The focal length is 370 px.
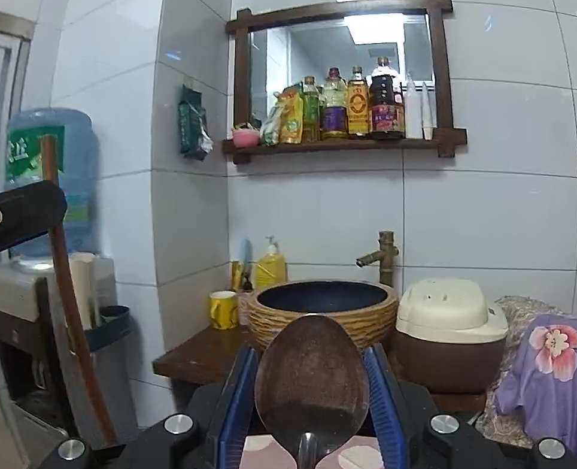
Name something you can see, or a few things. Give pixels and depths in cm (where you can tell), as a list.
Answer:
- basin [325, 306]
- spoon [310, 412]: 9.9 cm
- rice cooker [449, 335]: 60.2 cm
- wooden table [203, 356]: 90.3 cm

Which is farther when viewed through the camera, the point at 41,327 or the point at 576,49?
the point at 576,49

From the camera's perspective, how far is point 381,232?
3.415ft

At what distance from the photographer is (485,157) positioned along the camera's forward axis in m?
0.993

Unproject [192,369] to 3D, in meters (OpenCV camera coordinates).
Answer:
(-0.236, 0.322, 0.826)

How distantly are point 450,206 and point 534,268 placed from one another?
344 millimetres

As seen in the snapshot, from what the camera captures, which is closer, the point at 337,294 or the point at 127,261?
the point at 127,261

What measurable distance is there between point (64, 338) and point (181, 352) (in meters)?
0.320

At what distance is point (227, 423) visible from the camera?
0.079 m

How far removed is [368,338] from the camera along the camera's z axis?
77.4cm

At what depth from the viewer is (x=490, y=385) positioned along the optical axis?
0.623 m

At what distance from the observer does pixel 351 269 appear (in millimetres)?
1155

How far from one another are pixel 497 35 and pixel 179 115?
1.026 m

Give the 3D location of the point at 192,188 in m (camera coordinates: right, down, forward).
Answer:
(-0.287, -0.139, 1.071)

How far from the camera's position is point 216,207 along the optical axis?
1.208 meters

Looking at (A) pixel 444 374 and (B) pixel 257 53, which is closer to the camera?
(A) pixel 444 374

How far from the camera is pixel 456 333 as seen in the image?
599 mm

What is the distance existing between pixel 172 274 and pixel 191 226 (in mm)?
163
